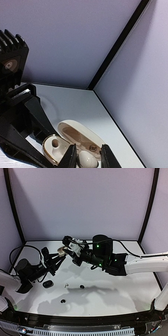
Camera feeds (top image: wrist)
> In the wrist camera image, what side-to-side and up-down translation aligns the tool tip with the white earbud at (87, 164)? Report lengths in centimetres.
0.2cm left, 0.3cm down
